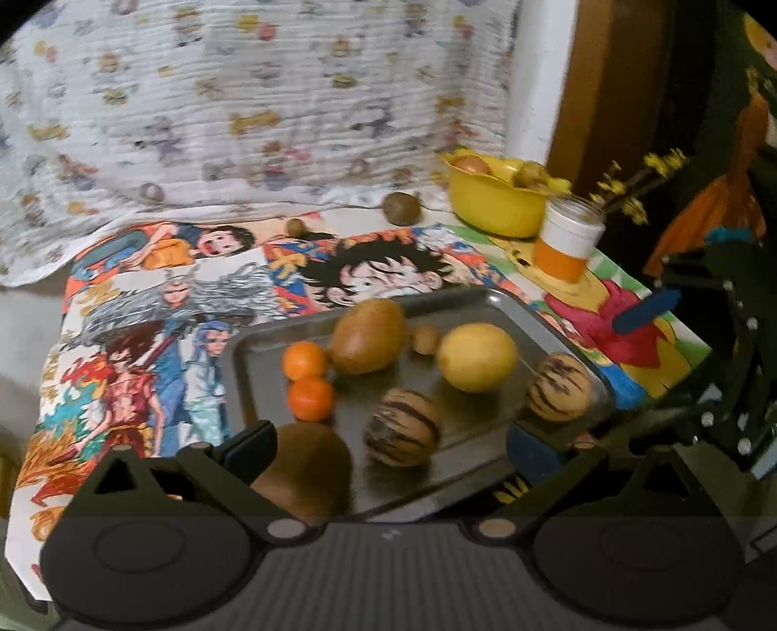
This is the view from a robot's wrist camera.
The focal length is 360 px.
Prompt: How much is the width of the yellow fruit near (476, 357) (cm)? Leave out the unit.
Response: 5.9

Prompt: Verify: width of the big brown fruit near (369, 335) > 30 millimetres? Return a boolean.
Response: true

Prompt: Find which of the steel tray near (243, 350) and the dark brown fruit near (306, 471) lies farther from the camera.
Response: steel tray

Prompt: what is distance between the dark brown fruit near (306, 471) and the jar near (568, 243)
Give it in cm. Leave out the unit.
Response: 41.1

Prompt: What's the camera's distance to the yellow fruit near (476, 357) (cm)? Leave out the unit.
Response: 25.6

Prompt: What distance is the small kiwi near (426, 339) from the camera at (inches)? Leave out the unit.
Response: 12.2

